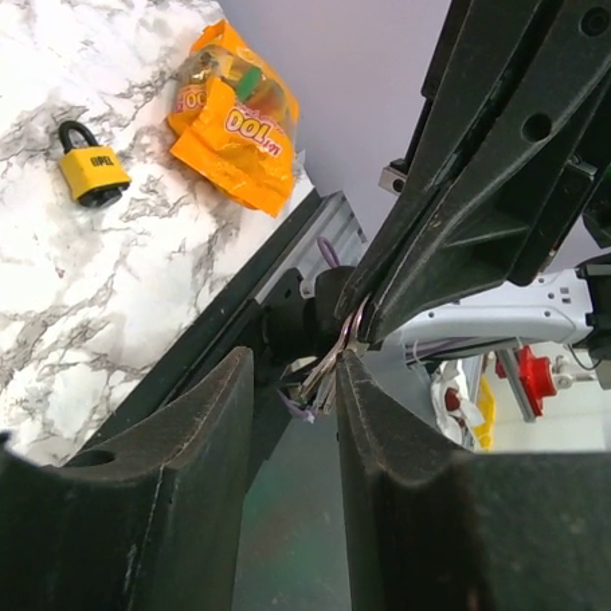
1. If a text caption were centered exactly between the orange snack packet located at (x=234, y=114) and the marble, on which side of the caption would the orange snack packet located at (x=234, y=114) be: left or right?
Right
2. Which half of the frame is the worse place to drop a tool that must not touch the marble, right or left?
Left
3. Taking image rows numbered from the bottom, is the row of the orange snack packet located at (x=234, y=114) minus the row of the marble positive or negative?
Positive
